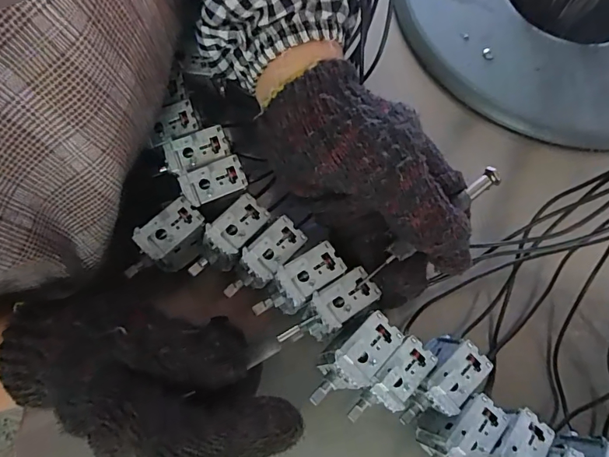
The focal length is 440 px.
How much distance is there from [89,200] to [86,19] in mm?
86

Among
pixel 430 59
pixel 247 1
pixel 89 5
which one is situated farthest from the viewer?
pixel 430 59

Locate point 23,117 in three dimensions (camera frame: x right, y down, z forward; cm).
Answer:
(-12.2, -4.8, 19.7)

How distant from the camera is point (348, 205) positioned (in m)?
0.255

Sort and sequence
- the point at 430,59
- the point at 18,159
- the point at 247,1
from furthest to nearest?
the point at 430,59, the point at 247,1, the point at 18,159

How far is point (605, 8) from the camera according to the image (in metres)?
0.463

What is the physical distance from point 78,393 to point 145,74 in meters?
0.156

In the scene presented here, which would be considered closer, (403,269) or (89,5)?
(89,5)

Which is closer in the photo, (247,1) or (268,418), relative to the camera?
(268,418)

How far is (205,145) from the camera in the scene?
0.921ft

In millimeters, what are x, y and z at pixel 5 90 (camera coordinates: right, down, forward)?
(-123, -56, 188)

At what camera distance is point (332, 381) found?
0.230 meters

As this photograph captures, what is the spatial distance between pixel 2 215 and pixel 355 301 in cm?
17.8

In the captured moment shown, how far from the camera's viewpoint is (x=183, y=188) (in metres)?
0.268

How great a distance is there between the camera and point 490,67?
35.7 cm

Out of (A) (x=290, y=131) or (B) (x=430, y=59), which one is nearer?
(A) (x=290, y=131)

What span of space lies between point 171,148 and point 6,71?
0.333 ft

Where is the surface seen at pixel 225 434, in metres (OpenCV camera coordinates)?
(-0.034, 0.088, 0.185)

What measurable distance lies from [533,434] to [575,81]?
0.272 meters

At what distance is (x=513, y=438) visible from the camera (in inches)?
8.74

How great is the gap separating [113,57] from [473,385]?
240mm

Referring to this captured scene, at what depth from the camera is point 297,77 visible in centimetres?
23.3

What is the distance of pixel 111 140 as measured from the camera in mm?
214
